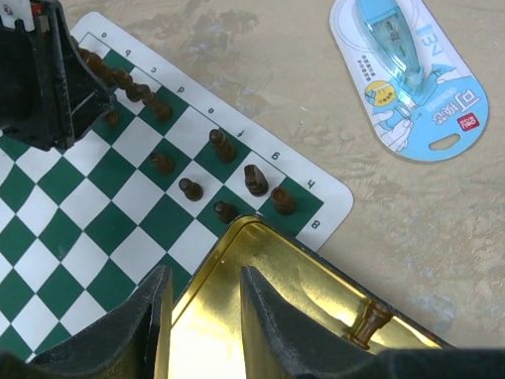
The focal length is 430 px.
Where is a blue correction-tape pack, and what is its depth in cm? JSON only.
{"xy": [423, 95], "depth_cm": 32.6}
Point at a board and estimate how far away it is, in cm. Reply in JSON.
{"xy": [49, 228], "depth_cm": 40.2}
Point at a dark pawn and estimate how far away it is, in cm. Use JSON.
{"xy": [191, 189], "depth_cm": 35.7}
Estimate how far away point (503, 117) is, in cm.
30.9
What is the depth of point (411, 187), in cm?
31.8
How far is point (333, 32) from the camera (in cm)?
35.5
